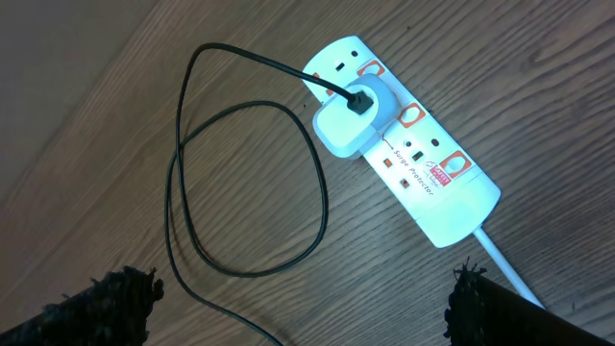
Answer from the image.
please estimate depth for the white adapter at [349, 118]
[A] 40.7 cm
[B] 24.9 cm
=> B
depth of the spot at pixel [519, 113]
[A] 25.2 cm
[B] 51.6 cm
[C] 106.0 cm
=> A
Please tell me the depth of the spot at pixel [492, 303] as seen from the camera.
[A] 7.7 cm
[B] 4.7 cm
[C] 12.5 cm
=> A
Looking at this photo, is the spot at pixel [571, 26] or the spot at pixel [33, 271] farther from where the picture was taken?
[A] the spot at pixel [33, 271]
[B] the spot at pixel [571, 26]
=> A
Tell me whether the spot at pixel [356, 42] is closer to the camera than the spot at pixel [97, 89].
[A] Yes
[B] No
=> A
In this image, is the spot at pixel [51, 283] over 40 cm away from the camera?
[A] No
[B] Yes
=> B
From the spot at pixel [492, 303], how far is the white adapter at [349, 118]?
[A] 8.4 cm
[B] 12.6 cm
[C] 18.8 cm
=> C
